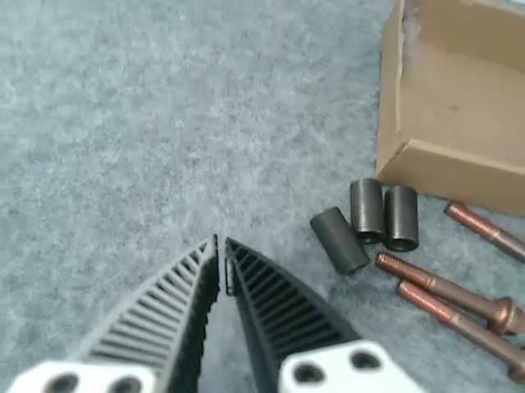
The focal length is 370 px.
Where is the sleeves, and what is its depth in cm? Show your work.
Position in the image: (367, 211)
Edges: (365, 178), (368, 243)
Apparent span = √((368 − 365)² + (243 − 178)²) = 65 px
Real span ≈ 3.4 cm
Distance from the camera = focal length × real span / apparent span = 370 × 3.4 / 65 = 19.4 cm
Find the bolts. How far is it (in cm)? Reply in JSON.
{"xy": [435, 287], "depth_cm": 18.1}
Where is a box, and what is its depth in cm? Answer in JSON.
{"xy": [426, 164], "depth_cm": 19.3}
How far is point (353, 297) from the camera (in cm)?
18.6
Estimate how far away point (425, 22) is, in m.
0.27
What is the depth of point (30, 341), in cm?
15.9
